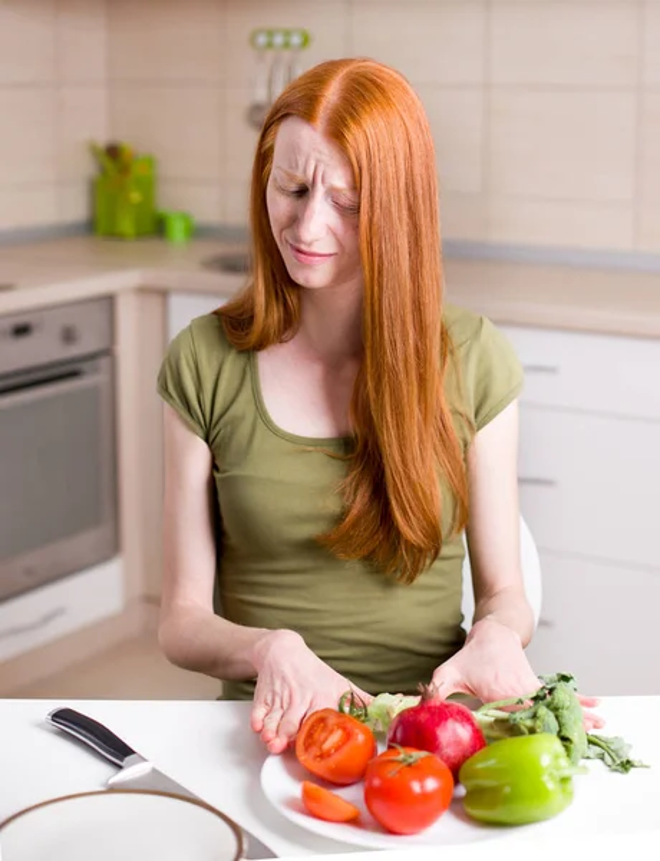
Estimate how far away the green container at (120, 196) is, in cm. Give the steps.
Edges: (137, 154), (137, 238)
Real size ≈ 19.1 cm
Size in pixels = 238 − 154 = 84 px
Focal length ≈ 2160 px
Distance from the camera = focal length × real size / size in pixels = 2160 × 19.1 / 84 = 491.1 cm
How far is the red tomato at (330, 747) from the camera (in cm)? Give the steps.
Edges: (298, 730), (368, 764)
Real size ≈ 6.2 cm
Size in pixels = √((368 − 298)² + (764 − 730)²) = 78 px
Distance from the camera = focal length × real size / size in pixels = 2160 × 6.2 / 78 = 171.7 cm
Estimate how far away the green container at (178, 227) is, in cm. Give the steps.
Edges: (159, 224), (194, 224)
Real size ≈ 7.8 cm
Size in pixels = 194 − 159 = 35 px
Distance from the camera = focal length × real size / size in pixels = 2160 × 7.8 / 35 = 481.4 cm
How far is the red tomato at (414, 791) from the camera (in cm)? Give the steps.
Edges: (363, 791), (453, 791)
Real size ≈ 6.8 cm
Size in pixels = 453 − 363 = 90 px
Distance from the camera = focal length × real size / size in pixels = 2160 × 6.8 / 90 = 163.2 cm
